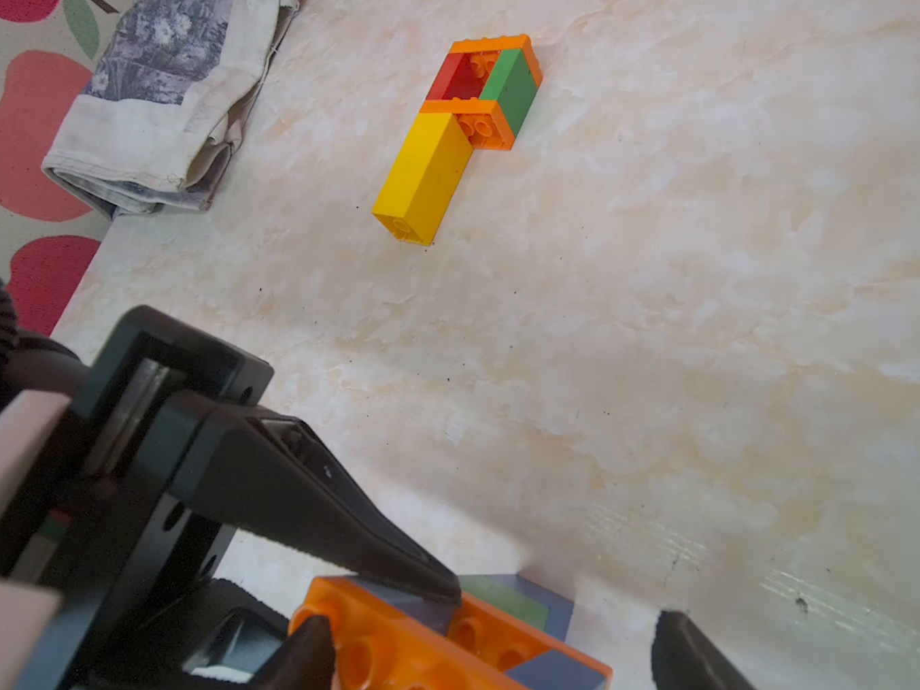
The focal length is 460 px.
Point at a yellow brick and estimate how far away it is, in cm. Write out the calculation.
Pixel: (430, 165)
Edges: (395, 162), (454, 189)
Span in pixels = sqrt((454 - 395)**2 + (189 - 162)**2) = 65 px
Actual span ~ 4.3 cm
Depth = focal length * actual span / span in pixels = 460 * 4.3 / 65 = 30.4 cm
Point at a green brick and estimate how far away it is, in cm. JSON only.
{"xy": [511, 86], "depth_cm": 30.1}
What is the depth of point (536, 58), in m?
0.32
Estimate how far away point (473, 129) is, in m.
0.32
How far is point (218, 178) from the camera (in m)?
0.48
